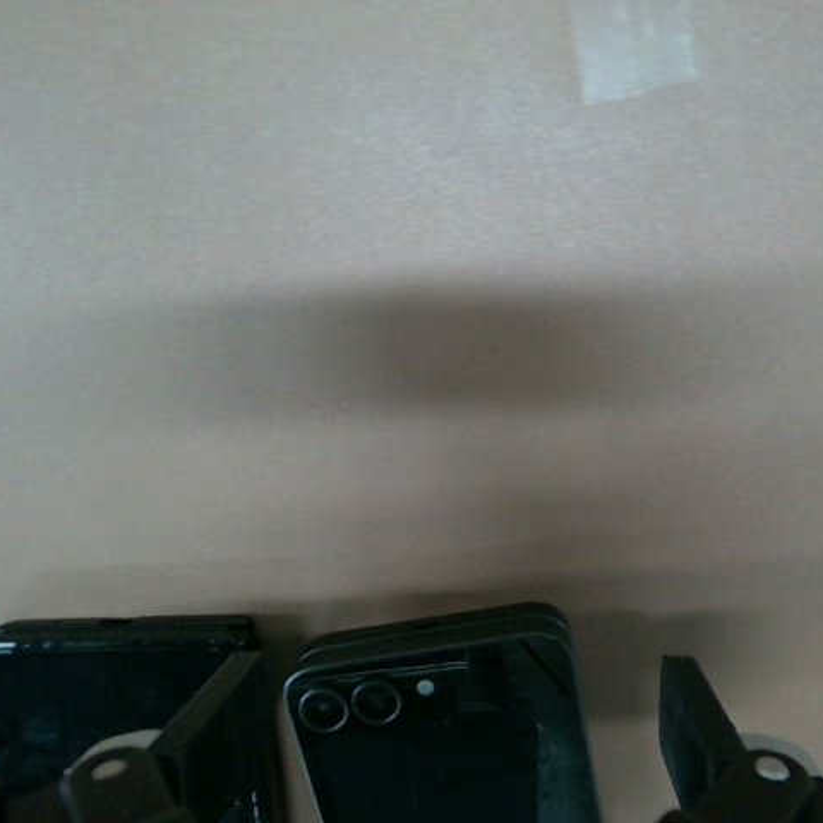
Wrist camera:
Counting pixel columns from the left edge, does the small dark grey flip phone at (x=443, y=729) sit in a lower-numbered column than the long black slab phone at (x=117, y=703)?

No

Nudge the long black slab phone at (x=117, y=703) a little leftward in the picture: are the small dark grey flip phone at (x=443, y=729) and the long black slab phone at (x=117, y=703) then closer together or further apart?

Further apart

